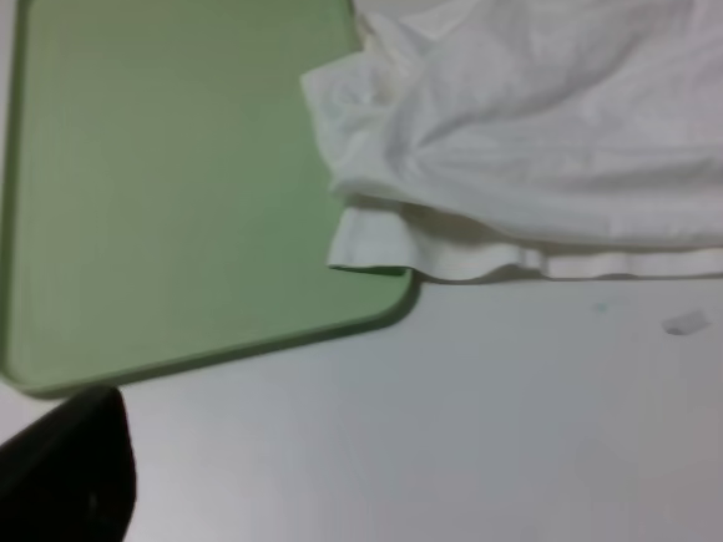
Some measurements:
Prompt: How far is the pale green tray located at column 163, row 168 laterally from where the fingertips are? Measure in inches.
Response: left 6.5 in

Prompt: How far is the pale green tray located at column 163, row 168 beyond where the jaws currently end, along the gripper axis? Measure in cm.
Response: about 39.3 cm

